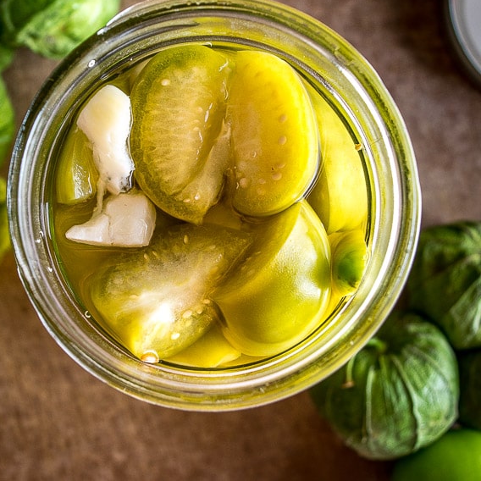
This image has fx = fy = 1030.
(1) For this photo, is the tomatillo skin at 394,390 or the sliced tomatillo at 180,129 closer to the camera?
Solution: The sliced tomatillo
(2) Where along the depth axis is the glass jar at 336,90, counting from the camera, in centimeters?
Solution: 23.3 cm
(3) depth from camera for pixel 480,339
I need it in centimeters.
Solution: 29.3 cm
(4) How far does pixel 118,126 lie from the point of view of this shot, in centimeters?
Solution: 21.7 cm
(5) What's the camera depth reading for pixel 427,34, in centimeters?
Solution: 31.0 cm
